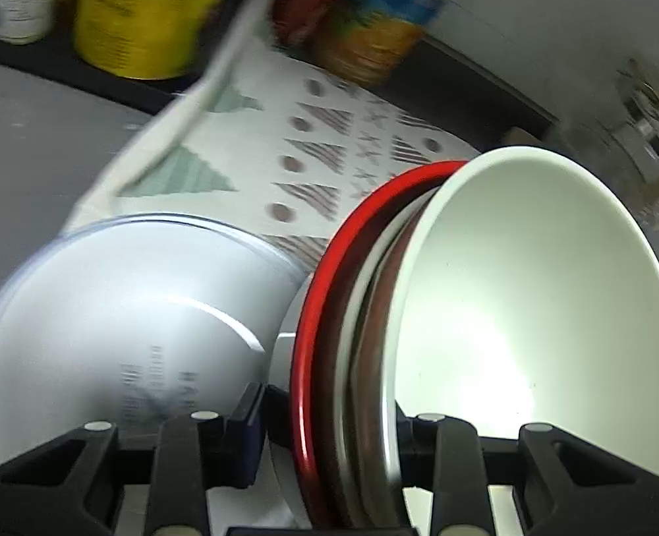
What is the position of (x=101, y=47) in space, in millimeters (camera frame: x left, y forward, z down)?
(144, 266, -142)

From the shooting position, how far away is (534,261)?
0.599ft

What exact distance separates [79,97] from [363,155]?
22.4cm

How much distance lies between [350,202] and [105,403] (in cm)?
22.4

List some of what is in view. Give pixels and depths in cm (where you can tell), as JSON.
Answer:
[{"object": "red-rimmed bowl", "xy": [320, 300], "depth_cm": 12.0}, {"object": "clear plastic bowl", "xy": [116, 333]}, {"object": "patterned mat", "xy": [327, 148], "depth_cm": 37.3}, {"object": "white bowl", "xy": [538, 313], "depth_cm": 19.1}]

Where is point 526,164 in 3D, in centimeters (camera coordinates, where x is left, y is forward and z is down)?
(-6.5, 15.0, -3.4)

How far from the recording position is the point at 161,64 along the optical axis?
285 mm

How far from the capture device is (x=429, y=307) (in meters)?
0.187

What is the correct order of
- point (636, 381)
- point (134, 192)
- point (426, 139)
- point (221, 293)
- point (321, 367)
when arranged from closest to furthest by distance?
point (321, 367) → point (636, 381) → point (221, 293) → point (134, 192) → point (426, 139)

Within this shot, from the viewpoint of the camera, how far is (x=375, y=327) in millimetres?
105

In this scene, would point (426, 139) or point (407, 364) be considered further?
point (426, 139)

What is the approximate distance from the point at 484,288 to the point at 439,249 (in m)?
0.029

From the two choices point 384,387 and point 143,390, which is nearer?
point 384,387

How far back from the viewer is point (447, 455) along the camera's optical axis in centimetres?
8.6

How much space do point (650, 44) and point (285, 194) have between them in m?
0.438

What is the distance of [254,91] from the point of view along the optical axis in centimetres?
36.3

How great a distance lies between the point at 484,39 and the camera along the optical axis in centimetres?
45.8

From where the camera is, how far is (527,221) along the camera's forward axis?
172mm
